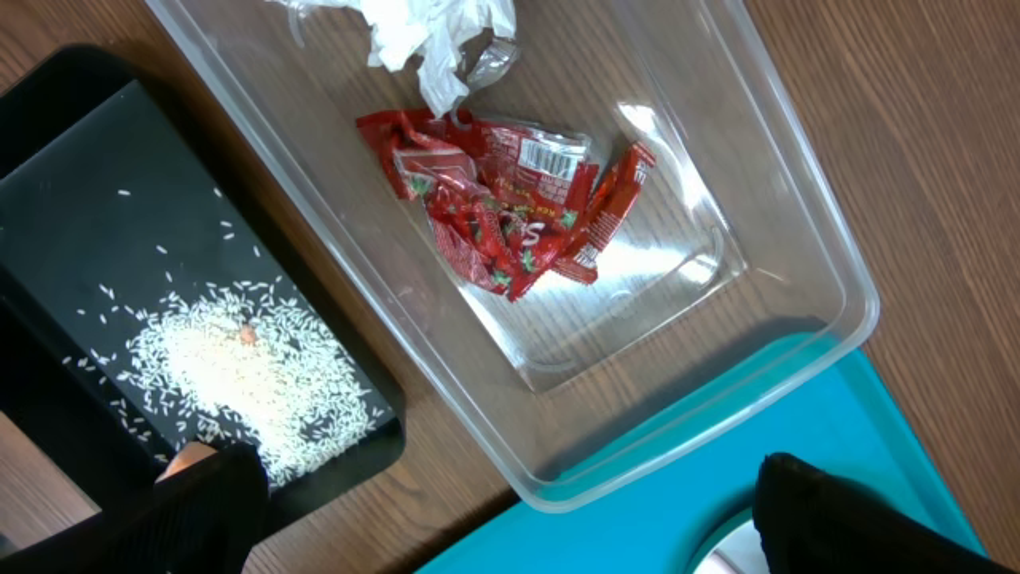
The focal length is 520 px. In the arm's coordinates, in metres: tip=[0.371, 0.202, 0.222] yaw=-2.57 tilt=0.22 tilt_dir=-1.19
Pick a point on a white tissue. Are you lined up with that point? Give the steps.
White tissue: at (419, 26)
Spot straight below the gripper: (494, 262)
Error right in the image ≈ -0.035 m
Error up in the image ≈ 0.115 m
Image right, in the arm's axes = (cos(yaw), sin(yaw)) = (cos(-2.57), sin(-2.57)) = (-0.841, -0.541)
Image up, in the arm's axes = (-sin(yaw), cos(yaw)) = (0.541, -0.841)
Move = error right * image right + error up * image up = -0.035 * (-0.841, -0.541) + 0.115 * (0.541, -0.841) = (0.092, -0.078) m
New position = tip + move = (0.371, 0.202) + (0.092, -0.078) = (0.463, 0.124) m
Length of the move = sqrt(0.092^2 + (-0.078)^2) = 0.121 m
Lined up (within 0.02 m)? 0.121 >= 0.02, so no
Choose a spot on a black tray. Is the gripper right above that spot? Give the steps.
Black tray: at (93, 144)
Spot straight below the gripper: (494, 262)
Error right in the image ≈ -0.229 m
Error up in the image ≈ 0.064 m
Image right, in the arm's axes = (cos(yaw), sin(yaw)) = (cos(-2.57), sin(-2.57)) = (-0.841, -0.541)
Image up, in the arm's axes = (-sin(yaw), cos(yaw)) = (0.541, -0.841)
Move = error right * image right + error up * image up = -0.229 * (-0.841, -0.541) + 0.064 * (0.541, -0.841) = (0.227, 0.070) m
New position = tip + move = (0.371, 0.202) + (0.227, 0.070) = (0.598, 0.272) m
Length of the move = sqrt(0.227^2 + 0.070^2) = 0.238 m
Lined up (within 0.02 m)? 0.238 >= 0.02, so no
